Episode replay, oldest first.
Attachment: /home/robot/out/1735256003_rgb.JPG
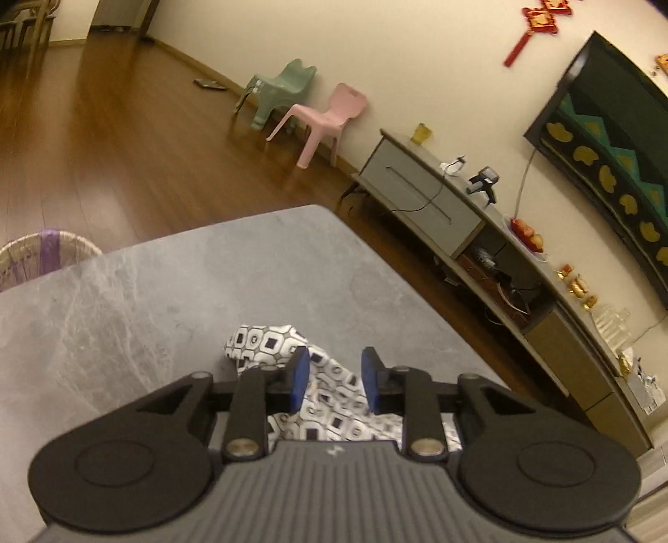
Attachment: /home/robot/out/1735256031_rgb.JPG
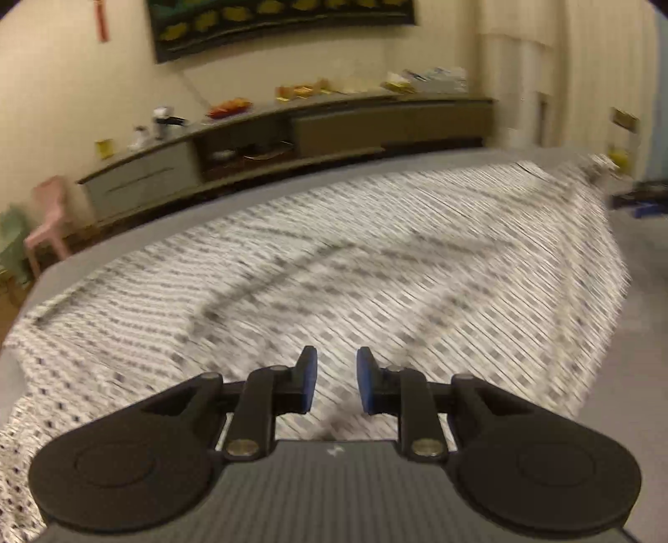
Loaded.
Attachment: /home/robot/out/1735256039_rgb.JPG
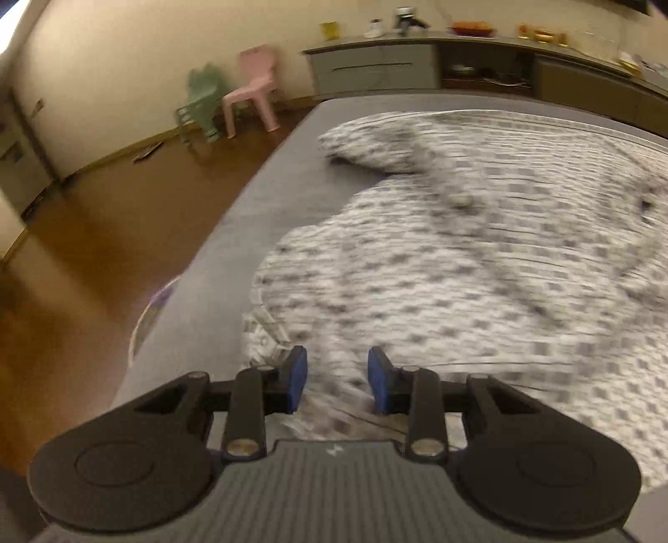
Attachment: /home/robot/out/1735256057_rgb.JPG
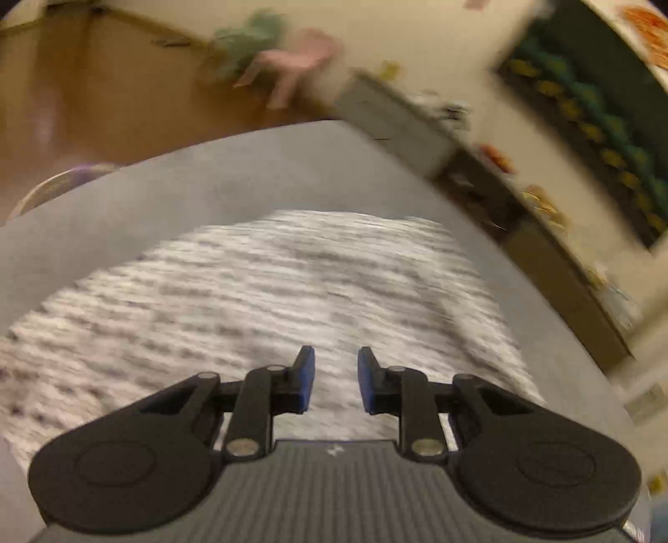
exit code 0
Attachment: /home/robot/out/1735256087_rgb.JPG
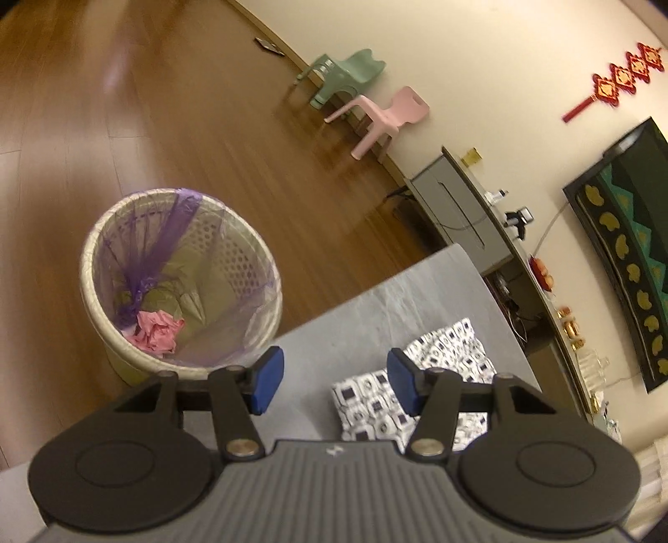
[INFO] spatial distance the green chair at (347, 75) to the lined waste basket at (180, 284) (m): 1.8
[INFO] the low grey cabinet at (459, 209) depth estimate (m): 1.4
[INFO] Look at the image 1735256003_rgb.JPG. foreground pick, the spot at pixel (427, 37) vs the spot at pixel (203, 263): spot at pixel (203, 263)
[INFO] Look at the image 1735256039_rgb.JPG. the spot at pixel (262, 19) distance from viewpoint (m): 1.3
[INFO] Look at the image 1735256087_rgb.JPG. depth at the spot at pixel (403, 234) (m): 1.6
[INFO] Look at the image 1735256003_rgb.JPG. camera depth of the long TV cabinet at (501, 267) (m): 1.4
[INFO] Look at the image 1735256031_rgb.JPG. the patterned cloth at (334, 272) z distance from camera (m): 0.3
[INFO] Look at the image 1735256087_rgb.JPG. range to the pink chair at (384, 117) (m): 1.6
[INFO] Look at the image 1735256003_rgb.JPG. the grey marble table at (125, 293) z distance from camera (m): 0.2
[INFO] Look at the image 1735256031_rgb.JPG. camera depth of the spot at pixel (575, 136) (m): 1.3
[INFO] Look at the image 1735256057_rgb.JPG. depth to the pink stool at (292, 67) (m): 1.5
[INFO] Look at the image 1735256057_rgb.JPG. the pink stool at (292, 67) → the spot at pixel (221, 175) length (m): 1.6
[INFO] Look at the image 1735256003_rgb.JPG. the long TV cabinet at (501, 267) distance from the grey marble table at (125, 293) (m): 1.6
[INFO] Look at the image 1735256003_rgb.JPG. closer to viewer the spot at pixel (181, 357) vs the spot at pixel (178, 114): spot at pixel (181, 357)
